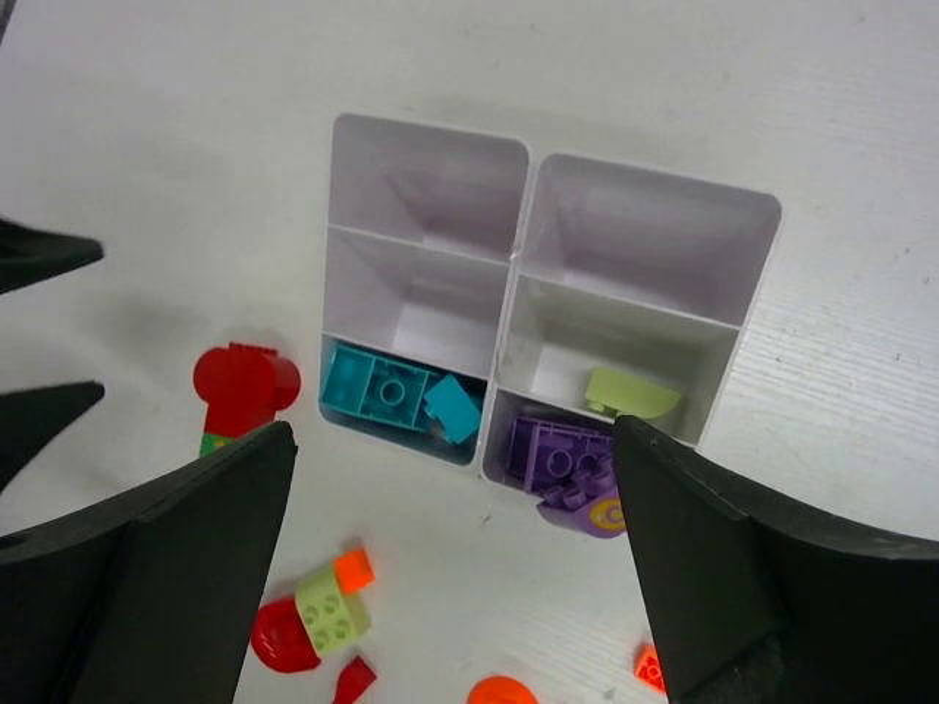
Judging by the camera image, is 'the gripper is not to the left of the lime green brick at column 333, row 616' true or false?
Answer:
true
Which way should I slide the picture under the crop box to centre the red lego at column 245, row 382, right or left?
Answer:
right
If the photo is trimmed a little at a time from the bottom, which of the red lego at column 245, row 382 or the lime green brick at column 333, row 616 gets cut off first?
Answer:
the lime green brick
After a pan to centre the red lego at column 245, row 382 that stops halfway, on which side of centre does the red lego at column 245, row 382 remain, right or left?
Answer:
left
